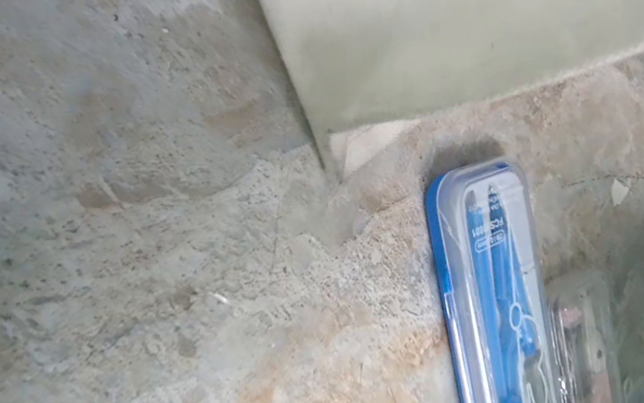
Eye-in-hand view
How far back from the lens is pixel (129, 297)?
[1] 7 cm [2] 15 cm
2
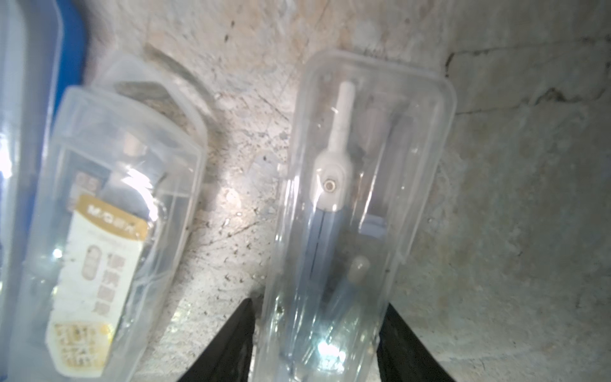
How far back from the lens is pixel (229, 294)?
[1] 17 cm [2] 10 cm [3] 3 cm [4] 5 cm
2
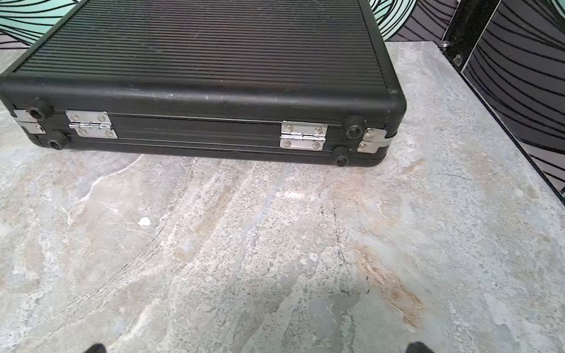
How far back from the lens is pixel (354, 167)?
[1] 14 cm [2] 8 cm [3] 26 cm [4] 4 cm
3
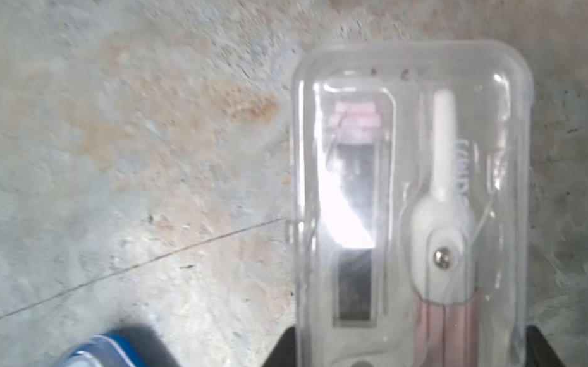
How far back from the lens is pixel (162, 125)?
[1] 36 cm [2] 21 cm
2
